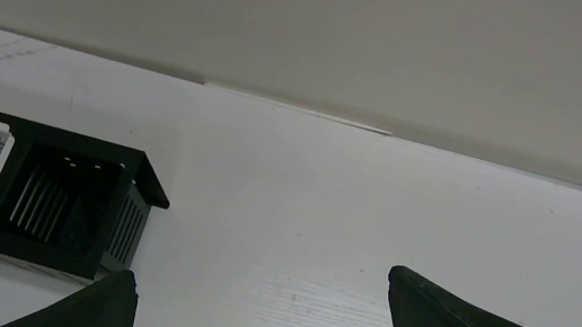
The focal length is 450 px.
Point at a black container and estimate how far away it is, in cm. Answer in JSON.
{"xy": [65, 211], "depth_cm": 42.9}
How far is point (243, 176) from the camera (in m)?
0.49
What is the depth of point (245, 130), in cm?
50.5
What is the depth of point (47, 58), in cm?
51.5
